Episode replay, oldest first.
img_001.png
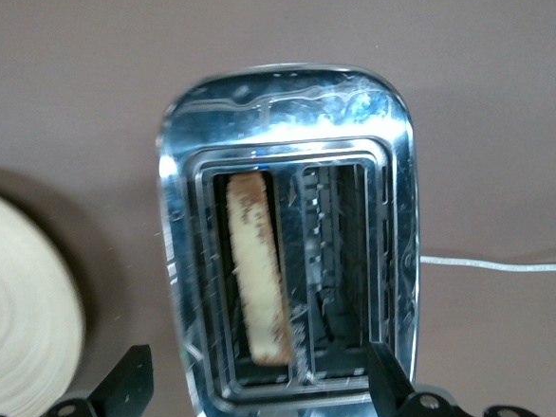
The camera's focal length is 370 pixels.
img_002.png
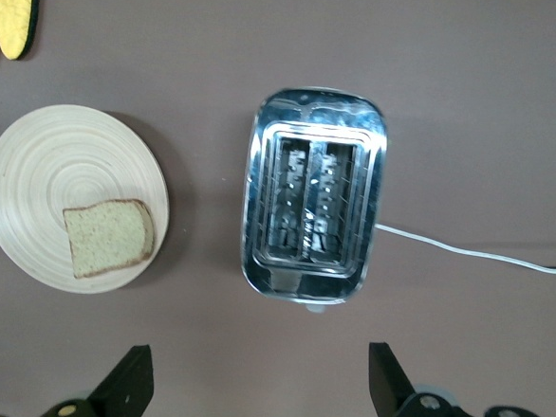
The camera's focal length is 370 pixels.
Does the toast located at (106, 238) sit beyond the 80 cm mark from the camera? nope
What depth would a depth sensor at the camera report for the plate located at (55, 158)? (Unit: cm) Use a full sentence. Seen from the camera, the plate located at (55, 158) lies at a depth of 59.8 cm.
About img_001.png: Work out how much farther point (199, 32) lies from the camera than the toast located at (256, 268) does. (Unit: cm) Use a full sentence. The depth of point (199, 32) exceeds that of the toast located at (256, 268) by 16.9 cm.
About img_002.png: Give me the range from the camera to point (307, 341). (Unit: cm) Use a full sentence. The range from the camera to point (307, 341) is 63.2 cm.
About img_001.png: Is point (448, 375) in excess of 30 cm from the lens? yep
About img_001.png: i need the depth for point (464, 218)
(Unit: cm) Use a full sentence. Point (464, 218) lies at roughly 39.7 cm from the camera.
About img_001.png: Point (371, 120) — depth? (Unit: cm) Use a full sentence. The camera is separated from point (371, 120) by 20.3 cm.
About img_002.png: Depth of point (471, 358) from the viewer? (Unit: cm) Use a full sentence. Looking through the camera, point (471, 358) is about 61.8 cm away.
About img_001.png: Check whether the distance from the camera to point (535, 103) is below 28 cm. nope
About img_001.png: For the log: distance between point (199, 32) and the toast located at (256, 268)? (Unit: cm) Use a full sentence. In the real scene, point (199, 32) and the toast located at (256, 268) are separated by 27.3 cm, point to point.
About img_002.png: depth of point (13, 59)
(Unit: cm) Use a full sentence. Point (13, 59) is at a depth of 59.0 cm.
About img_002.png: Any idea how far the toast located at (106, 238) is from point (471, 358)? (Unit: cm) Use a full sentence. A string stretched from the toast located at (106, 238) to point (471, 358) would measure 65.3 cm.
